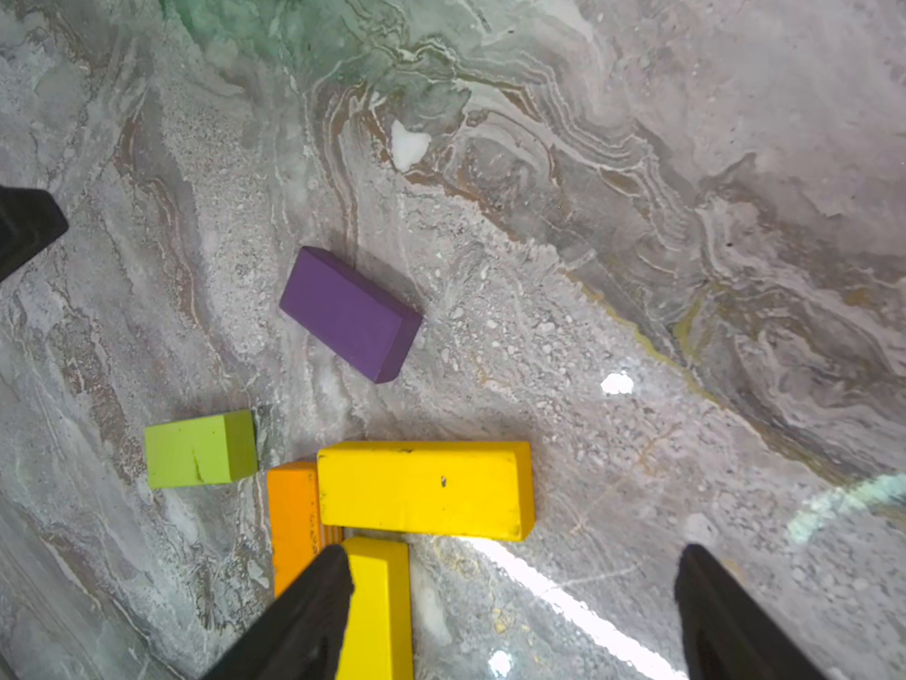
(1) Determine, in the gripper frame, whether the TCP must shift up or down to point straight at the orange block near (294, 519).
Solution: To aim directly at the orange block near (294, 519), the end effector must shift, in its own frame, down.
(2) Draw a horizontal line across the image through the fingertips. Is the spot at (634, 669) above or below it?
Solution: In the image, the spot at (634, 669) is below the fingertips.
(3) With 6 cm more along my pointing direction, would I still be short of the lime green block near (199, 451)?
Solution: yes
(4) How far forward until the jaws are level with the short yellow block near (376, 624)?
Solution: Ignoring sideways offset, the short yellow block near (376, 624) is ahead of the fingertips along the approach axis by 4.9 cm.
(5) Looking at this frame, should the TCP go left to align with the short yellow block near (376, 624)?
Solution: yes
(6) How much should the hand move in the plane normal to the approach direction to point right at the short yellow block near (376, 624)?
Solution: The alignment correction needed for the short yellow block near (376, 624) in gripper coordinates is 5.3 cm to the left and 9.8 cm down.
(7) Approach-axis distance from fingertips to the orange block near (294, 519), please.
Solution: Measured along the approach axis, the fingertips are short of the orange block near (294, 519) by 7.8 cm.
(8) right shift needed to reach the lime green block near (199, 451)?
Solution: no
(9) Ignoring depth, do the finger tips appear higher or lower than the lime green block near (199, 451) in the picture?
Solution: In the picture, the finger tips appear lower than the lime green block near (199, 451).
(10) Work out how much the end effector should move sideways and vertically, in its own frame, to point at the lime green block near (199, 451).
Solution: The in-plane displacement from the gripper axis to the lime green block near (199, 451) amounts to 15.0 cm to the left and 6.6 cm down.
